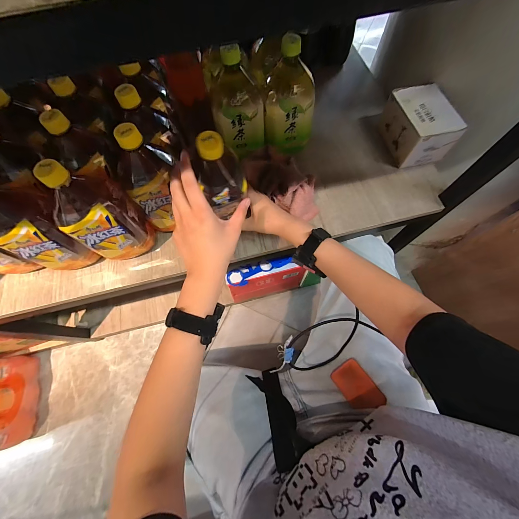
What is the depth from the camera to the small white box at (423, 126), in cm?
50.4
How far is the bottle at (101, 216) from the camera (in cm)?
38.4
